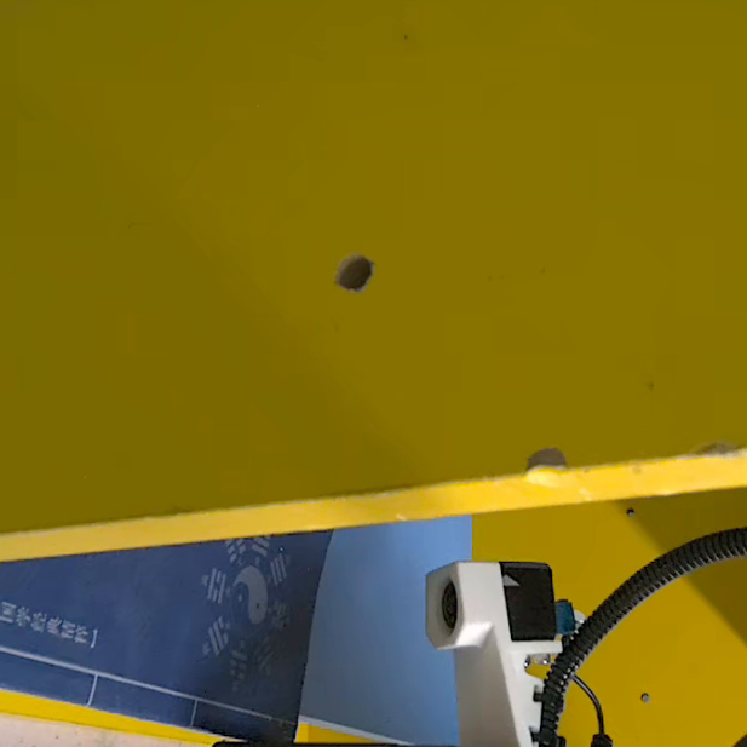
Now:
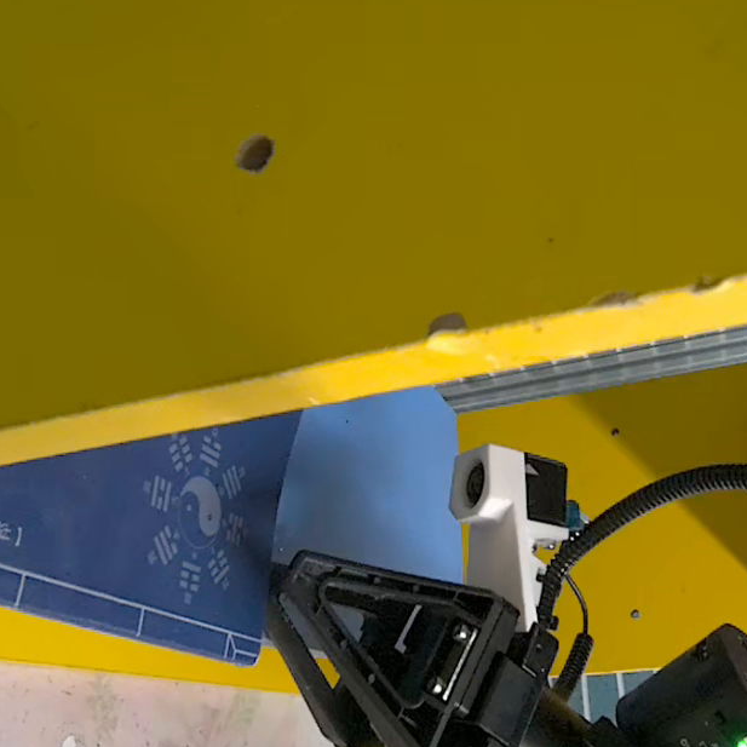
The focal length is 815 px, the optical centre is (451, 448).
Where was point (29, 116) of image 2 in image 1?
[125, 214]
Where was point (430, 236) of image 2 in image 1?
[527, 369]
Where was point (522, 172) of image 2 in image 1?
[620, 314]
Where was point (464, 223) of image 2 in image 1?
[561, 359]
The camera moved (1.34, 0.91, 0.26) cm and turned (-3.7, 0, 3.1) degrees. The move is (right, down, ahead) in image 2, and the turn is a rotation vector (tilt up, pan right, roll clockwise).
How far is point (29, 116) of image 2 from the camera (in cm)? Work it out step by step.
Match in image 1: (125, 214)
Lens distortion: small, but non-square pixels can throw off triangulation
Depth ≈ 15.3 cm
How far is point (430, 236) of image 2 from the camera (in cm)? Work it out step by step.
Match in image 1: (527, 369)
Lens distortion: small, but non-square pixels can throw off triangulation
Depth ≈ 11.6 cm
